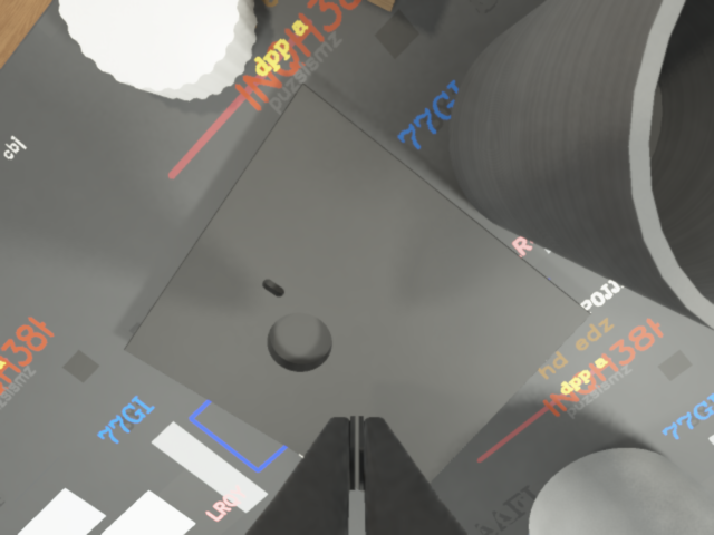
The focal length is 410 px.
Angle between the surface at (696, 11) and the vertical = 0 deg
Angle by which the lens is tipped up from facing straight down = 16 deg
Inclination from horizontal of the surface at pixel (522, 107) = 90 deg
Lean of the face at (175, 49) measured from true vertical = 90 deg
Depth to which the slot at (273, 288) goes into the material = 5 millimeters
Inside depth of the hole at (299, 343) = 7 millimeters
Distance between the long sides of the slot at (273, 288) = 5 millimeters
